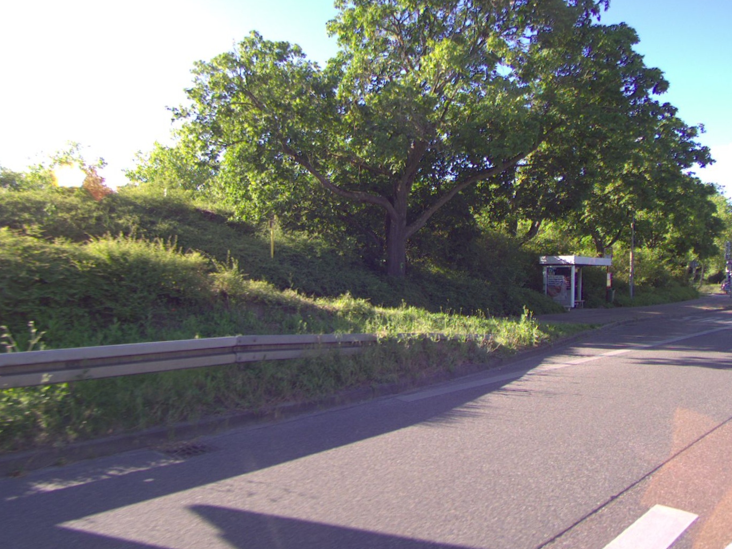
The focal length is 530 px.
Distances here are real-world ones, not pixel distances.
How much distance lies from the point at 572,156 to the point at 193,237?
14.7 meters

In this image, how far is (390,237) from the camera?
17.0 m

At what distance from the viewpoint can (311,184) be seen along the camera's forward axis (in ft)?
52.7

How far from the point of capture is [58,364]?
15.7ft

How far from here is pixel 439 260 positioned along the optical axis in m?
20.5

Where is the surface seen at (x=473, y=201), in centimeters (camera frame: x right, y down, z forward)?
(384, -253, 1954)

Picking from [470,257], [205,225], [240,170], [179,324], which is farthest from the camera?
[470,257]

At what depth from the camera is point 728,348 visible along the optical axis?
41.9 feet

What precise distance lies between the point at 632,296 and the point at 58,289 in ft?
101

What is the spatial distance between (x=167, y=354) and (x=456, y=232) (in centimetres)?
1536

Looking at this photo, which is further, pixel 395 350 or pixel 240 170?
pixel 240 170

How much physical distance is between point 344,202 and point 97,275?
403 inches

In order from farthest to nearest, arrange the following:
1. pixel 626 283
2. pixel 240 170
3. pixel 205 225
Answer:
pixel 626 283 > pixel 240 170 > pixel 205 225

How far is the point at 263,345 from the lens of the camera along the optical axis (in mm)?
6540

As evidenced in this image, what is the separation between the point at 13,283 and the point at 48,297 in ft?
1.50

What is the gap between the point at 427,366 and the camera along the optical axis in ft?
27.9

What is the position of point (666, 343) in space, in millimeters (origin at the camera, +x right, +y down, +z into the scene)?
(7313, 1622, 13687)

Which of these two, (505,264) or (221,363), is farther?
(505,264)

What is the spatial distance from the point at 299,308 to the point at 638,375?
18.4 ft

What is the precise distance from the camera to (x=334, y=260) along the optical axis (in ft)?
48.5

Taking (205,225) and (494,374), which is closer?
(494,374)

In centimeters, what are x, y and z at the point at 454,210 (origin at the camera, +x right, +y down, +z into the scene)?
(310, -219, 1918)

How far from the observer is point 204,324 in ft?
25.0
